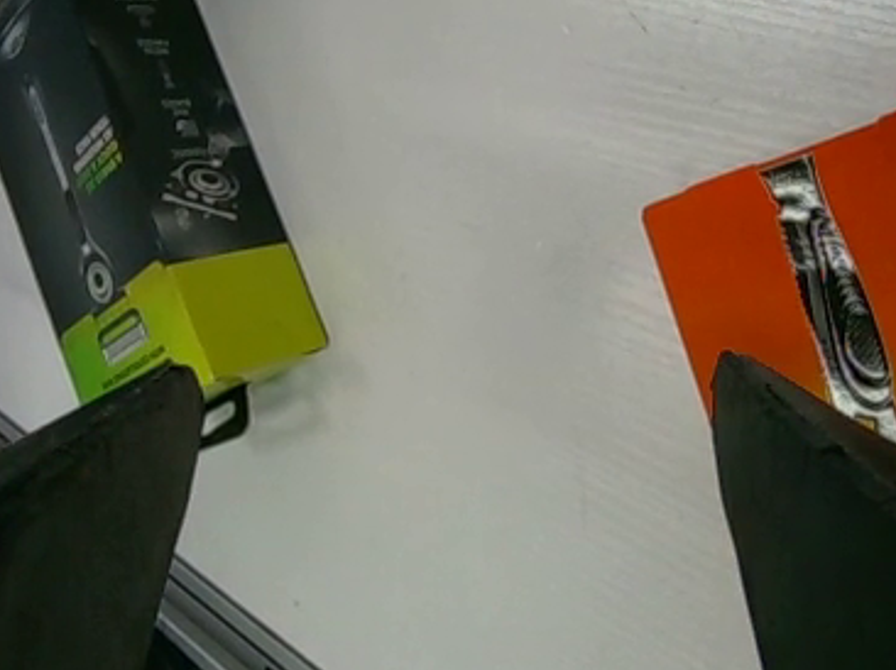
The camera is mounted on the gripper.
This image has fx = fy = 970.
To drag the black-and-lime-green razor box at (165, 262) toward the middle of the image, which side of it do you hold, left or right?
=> right
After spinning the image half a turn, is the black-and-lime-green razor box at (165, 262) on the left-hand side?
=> no
